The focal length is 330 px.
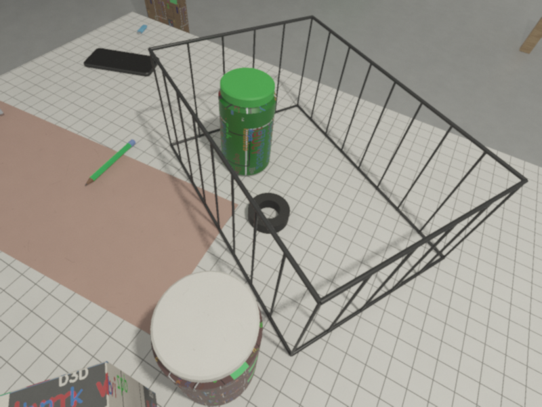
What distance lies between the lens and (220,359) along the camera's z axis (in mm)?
233

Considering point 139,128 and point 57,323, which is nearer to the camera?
point 57,323

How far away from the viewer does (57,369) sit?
13.66 inches

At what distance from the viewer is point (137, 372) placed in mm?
351

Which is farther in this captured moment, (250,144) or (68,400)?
(250,144)

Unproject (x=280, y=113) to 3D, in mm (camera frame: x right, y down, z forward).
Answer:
(18, -174, 633)

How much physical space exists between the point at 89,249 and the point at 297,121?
1.340 feet

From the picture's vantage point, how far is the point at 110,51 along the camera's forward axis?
702 millimetres

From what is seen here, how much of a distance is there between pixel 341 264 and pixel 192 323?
0.255 m

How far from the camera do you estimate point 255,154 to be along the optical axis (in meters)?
0.490

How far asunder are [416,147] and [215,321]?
0.511 metres

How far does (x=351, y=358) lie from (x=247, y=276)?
0.510ft

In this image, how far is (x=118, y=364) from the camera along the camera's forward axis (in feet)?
1.162

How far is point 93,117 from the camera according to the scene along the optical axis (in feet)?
1.920

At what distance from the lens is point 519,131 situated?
5.800ft

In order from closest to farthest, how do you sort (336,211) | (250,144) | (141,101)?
(250,144) < (336,211) < (141,101)

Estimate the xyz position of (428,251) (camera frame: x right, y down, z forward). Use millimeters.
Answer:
(163, 50, 338)
